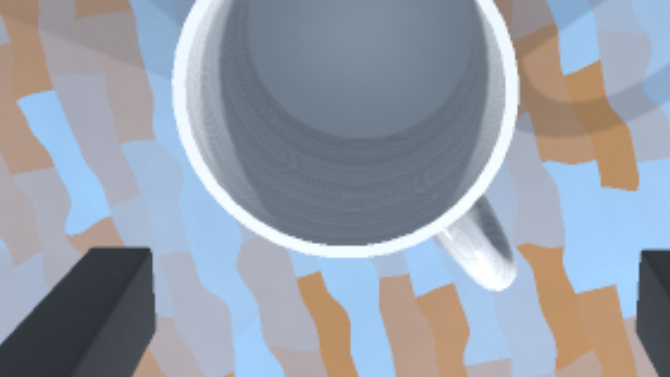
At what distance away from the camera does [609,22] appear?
341mm

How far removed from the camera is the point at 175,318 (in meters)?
0.380

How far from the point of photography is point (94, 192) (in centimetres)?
36.8

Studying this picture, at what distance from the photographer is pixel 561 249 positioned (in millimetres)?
365

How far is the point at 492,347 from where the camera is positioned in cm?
37.7

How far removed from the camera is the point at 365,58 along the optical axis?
1.132 feet

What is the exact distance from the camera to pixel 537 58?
0.346m

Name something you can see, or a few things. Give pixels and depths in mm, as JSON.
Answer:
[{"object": "mug", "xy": [351, 91], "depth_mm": 349}]
